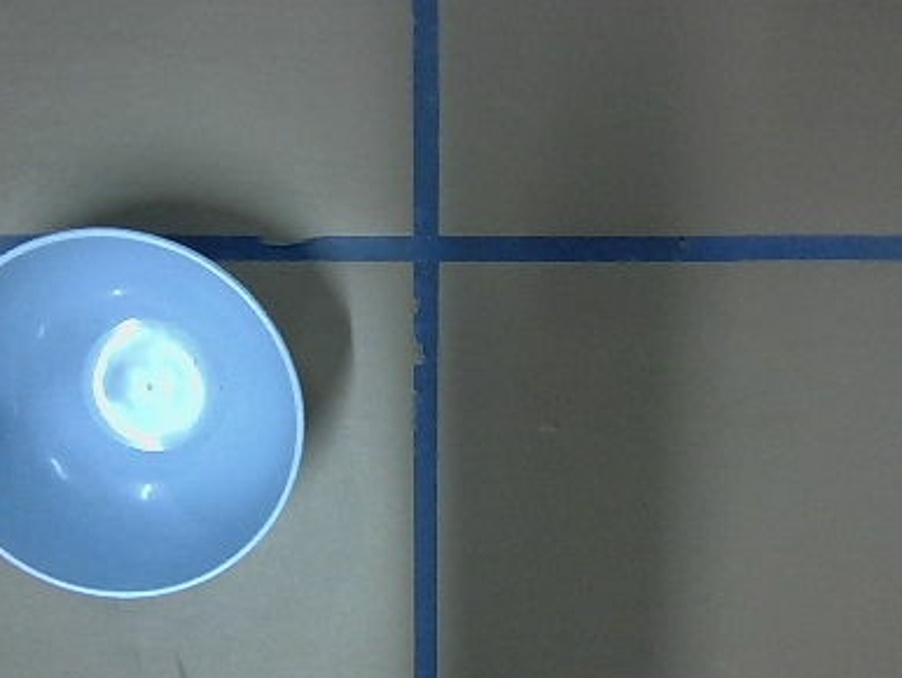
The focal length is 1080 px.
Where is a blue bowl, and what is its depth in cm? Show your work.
Location: (115, 419)
Opposite edges: (32, 574), (191, 254)
Size in the image = √((191 - 32)² + (574 - 254)²) = 357 px
Actual size ≈ 13.3 cm
Distance = focal length · actual size / size in the image = 1080 · 13.3 / 357 = 40.2 cm
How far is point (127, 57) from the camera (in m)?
0.411
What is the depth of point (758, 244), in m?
0.431
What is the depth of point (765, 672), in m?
0.475
